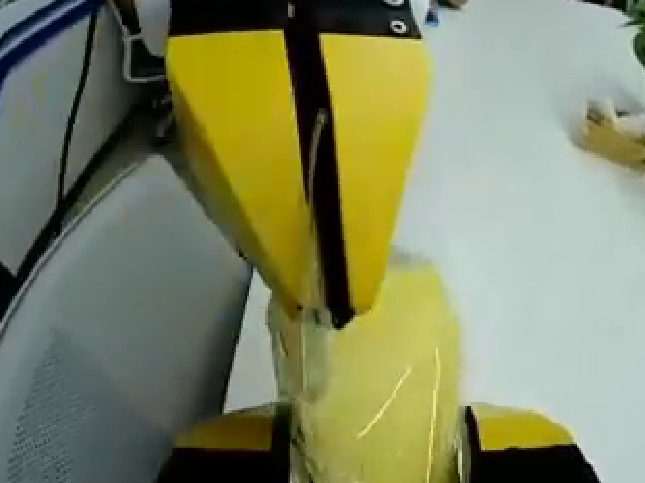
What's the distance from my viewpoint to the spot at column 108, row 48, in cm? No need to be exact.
182 cm

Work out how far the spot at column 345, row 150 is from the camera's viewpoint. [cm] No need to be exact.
7 cm

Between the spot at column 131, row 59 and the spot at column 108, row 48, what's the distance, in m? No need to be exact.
0.17 m

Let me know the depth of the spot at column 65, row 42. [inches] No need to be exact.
60 in

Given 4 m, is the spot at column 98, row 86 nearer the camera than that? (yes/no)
yes

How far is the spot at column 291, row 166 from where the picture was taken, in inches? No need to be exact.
3 in

